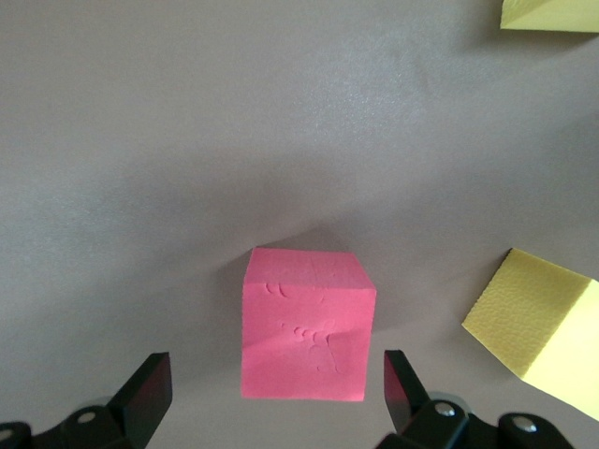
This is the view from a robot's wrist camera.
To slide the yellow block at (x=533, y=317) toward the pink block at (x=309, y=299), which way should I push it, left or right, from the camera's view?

Left

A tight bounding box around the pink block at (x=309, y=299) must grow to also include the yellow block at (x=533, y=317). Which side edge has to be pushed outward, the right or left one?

Right

